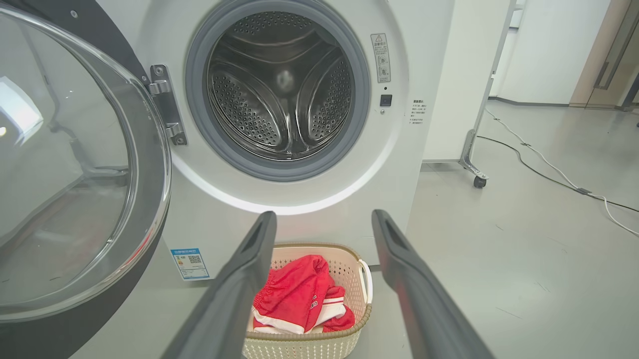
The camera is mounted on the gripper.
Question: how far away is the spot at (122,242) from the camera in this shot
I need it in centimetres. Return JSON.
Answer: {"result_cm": 30.5}

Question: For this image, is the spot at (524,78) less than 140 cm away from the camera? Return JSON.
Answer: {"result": false}

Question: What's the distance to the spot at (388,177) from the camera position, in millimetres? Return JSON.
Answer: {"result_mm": 546}

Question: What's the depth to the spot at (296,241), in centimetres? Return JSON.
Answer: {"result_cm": 61.5}

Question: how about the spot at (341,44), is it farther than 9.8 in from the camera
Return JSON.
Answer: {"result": true}

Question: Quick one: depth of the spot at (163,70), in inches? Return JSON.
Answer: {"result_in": 15.8}

